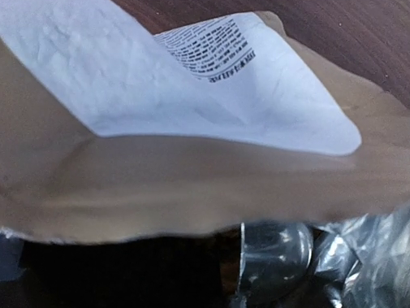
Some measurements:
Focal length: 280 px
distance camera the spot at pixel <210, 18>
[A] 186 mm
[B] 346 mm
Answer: [B]
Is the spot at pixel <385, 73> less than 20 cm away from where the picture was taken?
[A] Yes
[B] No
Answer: [B]
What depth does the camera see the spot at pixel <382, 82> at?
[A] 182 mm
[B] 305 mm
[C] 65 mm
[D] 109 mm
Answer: [B]
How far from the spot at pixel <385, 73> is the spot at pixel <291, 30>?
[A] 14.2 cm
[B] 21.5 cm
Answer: [A]
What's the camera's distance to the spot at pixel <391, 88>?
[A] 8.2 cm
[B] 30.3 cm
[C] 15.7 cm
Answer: [B]
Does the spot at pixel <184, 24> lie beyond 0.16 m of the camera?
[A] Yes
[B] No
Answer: [A]
